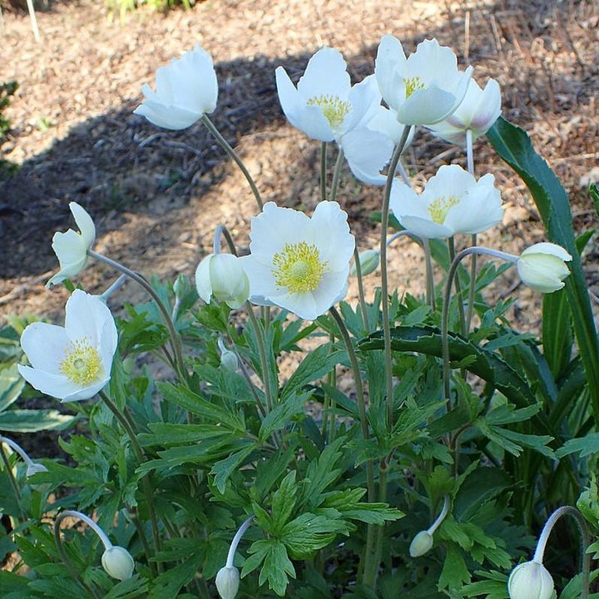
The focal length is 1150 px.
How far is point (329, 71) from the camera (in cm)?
59.7
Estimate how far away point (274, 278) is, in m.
0.529
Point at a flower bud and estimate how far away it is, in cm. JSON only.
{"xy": [543, 267], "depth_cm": 52.7}
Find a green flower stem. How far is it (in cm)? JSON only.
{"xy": [383, 274], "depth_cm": 54.2}
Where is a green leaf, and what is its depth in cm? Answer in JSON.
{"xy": [457, 353], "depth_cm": 59.0}
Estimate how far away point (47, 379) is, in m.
0.557
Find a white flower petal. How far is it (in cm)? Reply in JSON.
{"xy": [48, 382], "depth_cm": 55.7}
